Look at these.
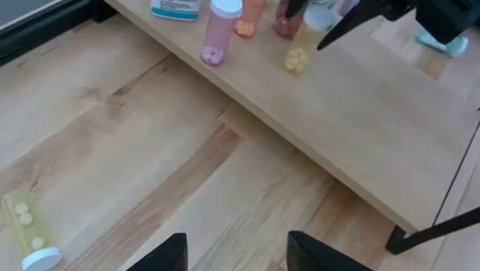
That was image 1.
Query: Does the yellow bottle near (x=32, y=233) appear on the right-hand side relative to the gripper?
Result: No.
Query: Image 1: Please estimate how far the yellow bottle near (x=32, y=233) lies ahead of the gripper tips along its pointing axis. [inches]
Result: 5.7 inches.
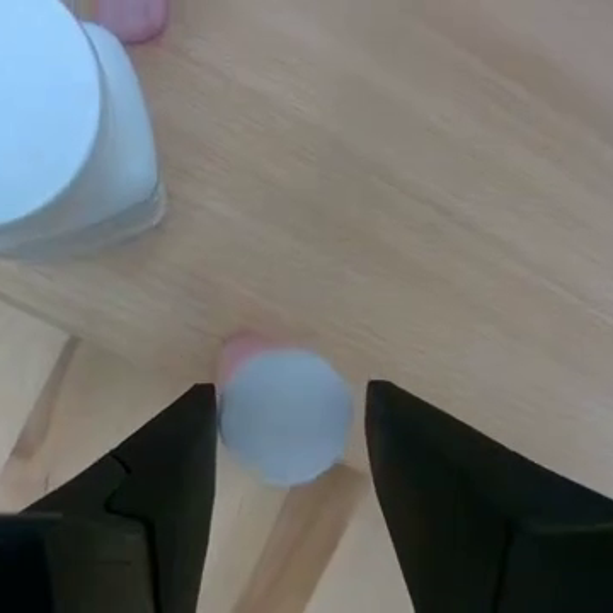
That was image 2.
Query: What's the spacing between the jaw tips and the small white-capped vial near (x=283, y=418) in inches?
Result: 0.2 inches.
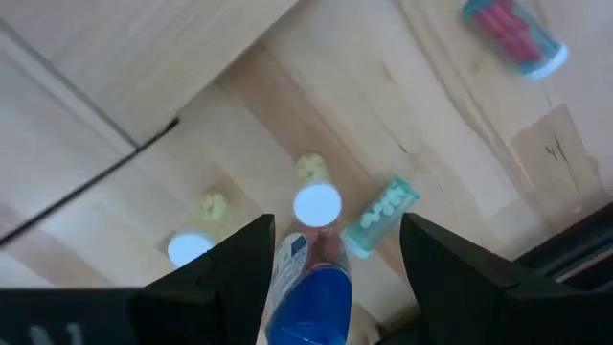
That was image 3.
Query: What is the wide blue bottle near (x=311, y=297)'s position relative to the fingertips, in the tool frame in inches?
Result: Left by 0.4 inches; down by 2.7 inches; forward by 1.6 inches.
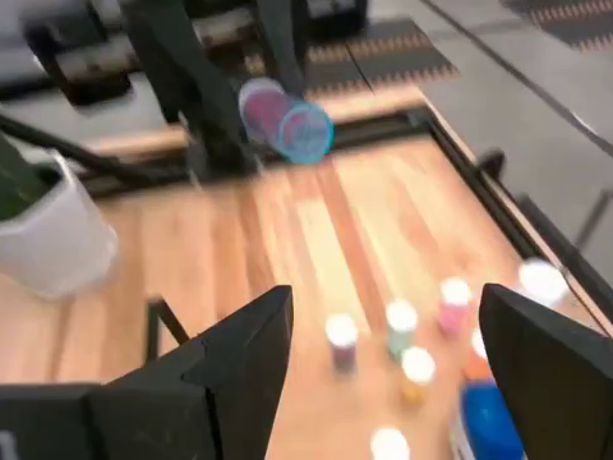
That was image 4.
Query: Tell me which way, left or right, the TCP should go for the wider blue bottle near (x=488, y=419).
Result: Right.
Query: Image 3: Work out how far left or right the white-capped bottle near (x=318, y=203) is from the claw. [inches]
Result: Left by 0.3 inches.
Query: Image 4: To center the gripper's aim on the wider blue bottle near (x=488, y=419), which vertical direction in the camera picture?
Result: Down.
